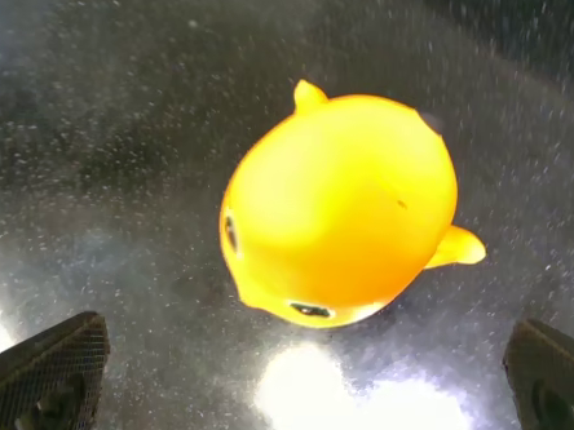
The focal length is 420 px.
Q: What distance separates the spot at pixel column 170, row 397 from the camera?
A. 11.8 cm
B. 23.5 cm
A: B
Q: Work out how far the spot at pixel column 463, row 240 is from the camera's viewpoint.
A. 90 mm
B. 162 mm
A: B
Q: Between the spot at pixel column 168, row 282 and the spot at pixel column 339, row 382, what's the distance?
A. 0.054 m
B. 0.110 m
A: B
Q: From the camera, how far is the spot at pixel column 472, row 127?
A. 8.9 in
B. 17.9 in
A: A
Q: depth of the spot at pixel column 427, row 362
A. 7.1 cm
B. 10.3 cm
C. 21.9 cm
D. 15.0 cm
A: C
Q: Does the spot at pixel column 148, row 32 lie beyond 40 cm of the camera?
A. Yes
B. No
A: B
